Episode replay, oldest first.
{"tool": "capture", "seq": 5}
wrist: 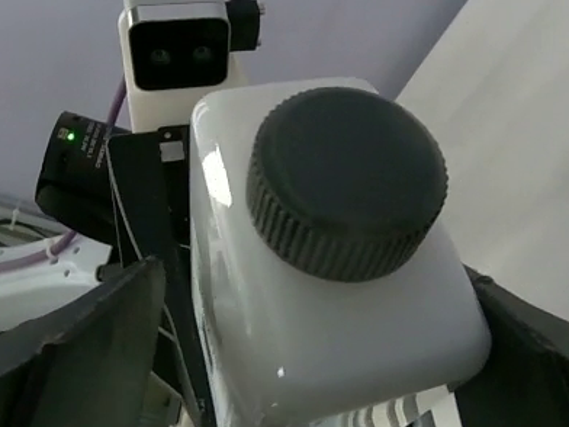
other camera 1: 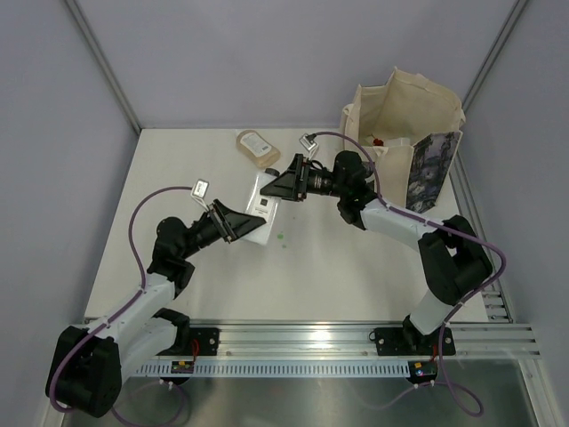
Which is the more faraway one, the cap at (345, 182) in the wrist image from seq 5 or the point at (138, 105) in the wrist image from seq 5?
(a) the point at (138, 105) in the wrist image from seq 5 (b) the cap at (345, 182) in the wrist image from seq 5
(a) the point at (138, 105) in the wrist image from seq 5
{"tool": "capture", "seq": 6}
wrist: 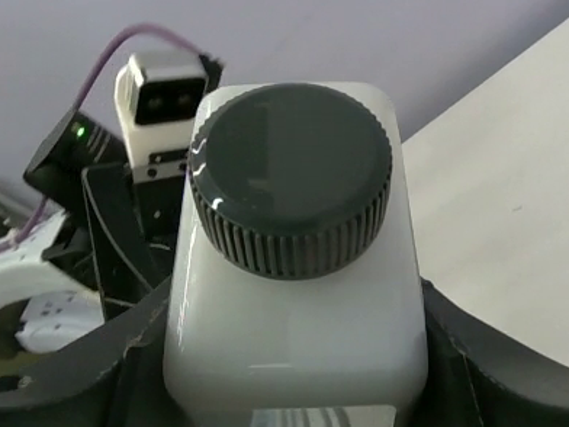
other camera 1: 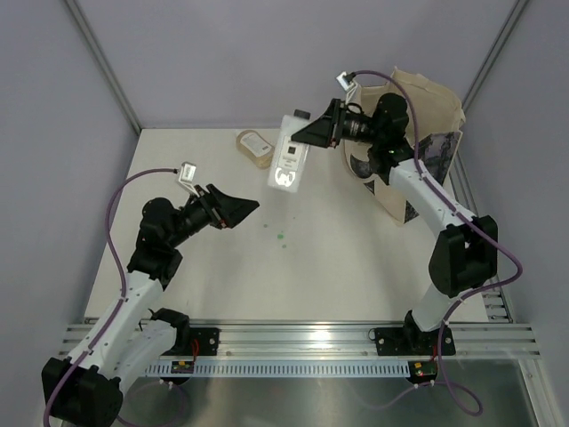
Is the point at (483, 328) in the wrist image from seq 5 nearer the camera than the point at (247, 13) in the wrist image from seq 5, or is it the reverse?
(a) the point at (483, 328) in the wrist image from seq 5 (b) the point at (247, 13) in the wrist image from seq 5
(a) the point at (483, 328) in the wrist image from seq 5
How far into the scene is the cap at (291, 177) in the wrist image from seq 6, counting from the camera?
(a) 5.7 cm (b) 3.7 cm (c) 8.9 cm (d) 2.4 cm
(c) 8.9 cm
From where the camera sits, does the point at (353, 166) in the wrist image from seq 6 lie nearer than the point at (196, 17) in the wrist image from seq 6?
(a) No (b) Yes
(b) Yes
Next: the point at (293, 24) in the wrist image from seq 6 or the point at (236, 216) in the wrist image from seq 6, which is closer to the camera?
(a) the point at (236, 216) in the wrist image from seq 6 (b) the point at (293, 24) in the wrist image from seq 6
(a) the point at (236, 216) in the wrist image from seq 6
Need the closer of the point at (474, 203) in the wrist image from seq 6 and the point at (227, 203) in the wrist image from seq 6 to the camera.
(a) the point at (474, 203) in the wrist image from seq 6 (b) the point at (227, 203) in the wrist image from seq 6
(b) the point at (227, 203) in the wrist image from seq 6
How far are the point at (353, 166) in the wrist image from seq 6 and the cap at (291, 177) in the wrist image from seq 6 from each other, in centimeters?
1.0 cm.
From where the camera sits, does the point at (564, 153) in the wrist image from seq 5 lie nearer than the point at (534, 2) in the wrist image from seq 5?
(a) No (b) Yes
(b) Yes
